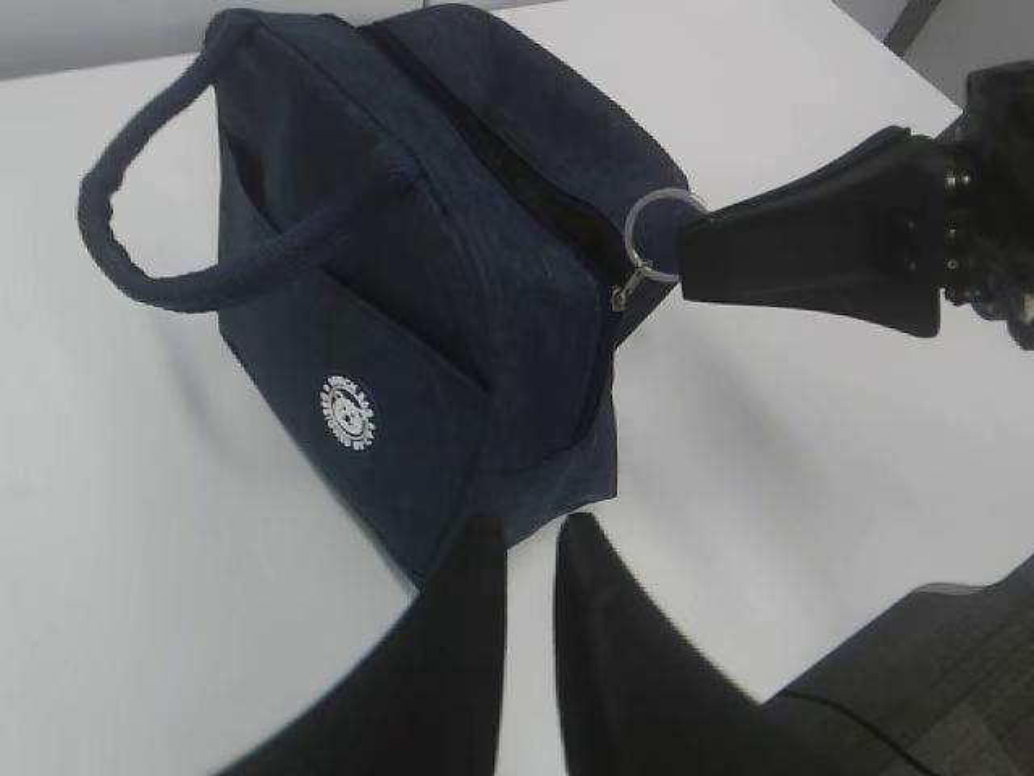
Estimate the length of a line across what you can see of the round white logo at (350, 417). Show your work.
True span ~ 3.5 cm
Endpoints: (330, 376), (366, 448)
Span in pixels = sqrt((366 - 330)**2 + (448 - 376)**2) = 80 px
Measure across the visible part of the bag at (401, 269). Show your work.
True span ~ 22.0 cm
Endpoints: (269, 404), (586, 83)
Span in pixels = sqrt((586 - 269)**2 + (404 - 83)**2) = 451 px
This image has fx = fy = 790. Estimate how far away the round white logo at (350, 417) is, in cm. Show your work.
Distance = focal length * true span / span in pixels = 790 * 3.5 / 80 = 34.6 cm
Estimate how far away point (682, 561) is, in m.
0.43
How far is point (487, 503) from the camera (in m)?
0.31
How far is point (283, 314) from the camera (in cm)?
34.9
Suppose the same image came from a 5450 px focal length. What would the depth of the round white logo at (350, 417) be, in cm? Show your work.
Distance = focal length * true span / span in pixels = 5450 * 3.5 / 80 = 238.4 cm
